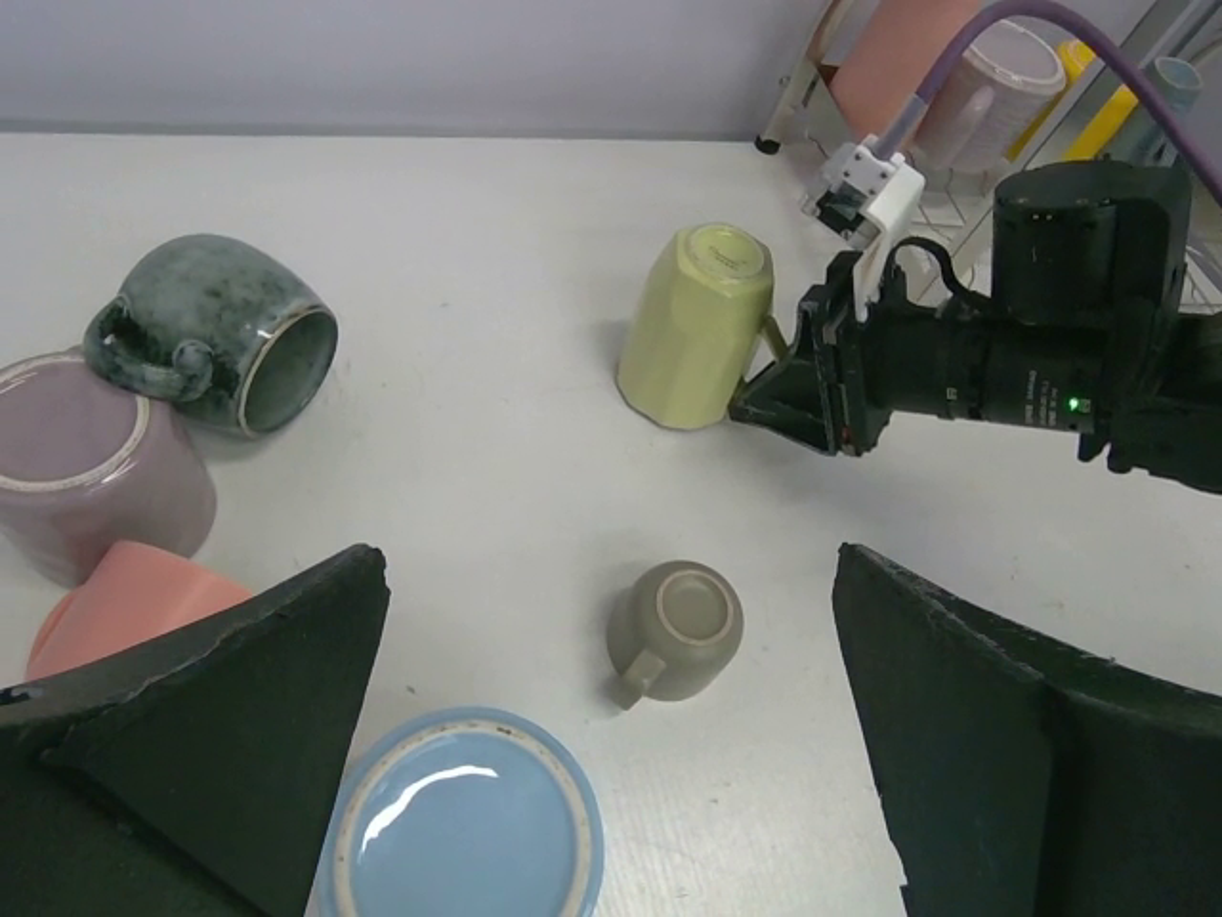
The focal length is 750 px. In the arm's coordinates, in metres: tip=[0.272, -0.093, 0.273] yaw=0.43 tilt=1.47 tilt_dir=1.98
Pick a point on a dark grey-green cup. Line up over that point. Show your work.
Dark grey-green cup: pixel (214, 329)
Spot straight below the gripper: (514, 752)
Gap right in the image ≈ -0.159 m
Gap up in the image ≈ 0.179 m
Image right, in the arm's axes = (cos(yaw), sin(yaw)) = (cos(0.43), sin(0.43)) = (0.909, 0.417)
Image up, in the arm's axes = (-sin(yaw), cos(yaw)) = (-0.417, 0.909)
Move = gap right × image right + gap up × image up = -0.159 × (0.909, 0.417) + 0.179 × (-0.417, 0.909) = (-0.219, 0.096) m
Target = tip + move = (0.272, -0.093) + (-0.219, 0.096) = (0.053, 0.003) m
Length of the move = √((-0.219)² + 0.096²) = 0.239 m
Lined up before moving (within 0.02 m)? 0.239 ≥ 0.02, so no
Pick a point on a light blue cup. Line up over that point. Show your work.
Light blue cup: pixel (464, 816)
Spot straight below the gripper: (514, 752)
Gap right in the image ≈ -0.016 m
Gap up in the image ≈ -0.023 m
Image right, in the arm's axes = (cos(yaw), sin(yaw)) = (cos(0.43), sin(0.43)) = (0.909, 0.417)
Image up, in the arm's axes = (-sin(yaw), cos(yaw)) = (-0.417, 0.909)
Move = gap right × image right + gap up × image up = -0.016 × (0.909, 0.417) + (-0.023) × (-0.417, 0.909) = (-0.005, -0.028) m
Target = tip + move = (0.272, -0.093) + (-0.005, -0.028) = (0.267, -0.121) m
Length of the move = √((-0.005)² + (-0.028)²) = 0.028 m
Lined up before moving (within 0.02 m)? 0.028 ≥ 0.02, so no
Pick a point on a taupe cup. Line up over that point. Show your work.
Taupe cup: pixel (676, 629)
Spot straight below the gripper: (514, 752)
Gap right in the image ≈ 0.077 m
Gap up in the image ≈ 0.069 m
Image right, in the arm's axes = (cos(yaw), sin(yaw)) = (cos(0.43), sin(0.43)) = (0.909, 0.417)
Image up, in the arm's axes = (-sin(yaw), cos(yaw)) = (-0.417, 0.909)
Move = gap right × image right + gap up × image up = 0.077 × (0.909, 0.417) + 0.069 × (-0.417, 0.909) = (0.041, 0.095) m
Target = tip + move = (0.272, -0.093) + (0.041, 0.095) = (0.313, 0.002) m
Length of the move = √(0.041² + 0.095²) = 0.103 m
Lined up before moving (within 0.02 m)? 0.103 ≥ 0.02, so no
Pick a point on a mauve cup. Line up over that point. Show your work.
Mauve cup: pixel (104, 469)
Spot straight below the gripper: (514, 752)
Gap right in the image ≈ -0.181 m
Gap up in the image ≈ 0.100 m
Image right, in the arm's axes = (cos(yaw), sin(yaw)) = (cos(0.43), sin(0.43)) = (0.909, 0.417)
Image up, in the arm's axes = (-sin(yaw), cos(yaw)) = (-0.417, 0.909)
Move = gap right × image right + gap up × image up = -0.181 × (0.909, 0.417) + 0.100 × (-0.417, 0.909) = (-0.206, 0.015) m
Target = tip + move = (0.272, -0.093) + (-0.206, 0.015) = (0.066, -0.078) m
Length of the move = √((-0.206)² + 0.015²) = 0.207 m
Lined up before moving (within 0.02 m)? 0.207 ≥ 0.02, so no
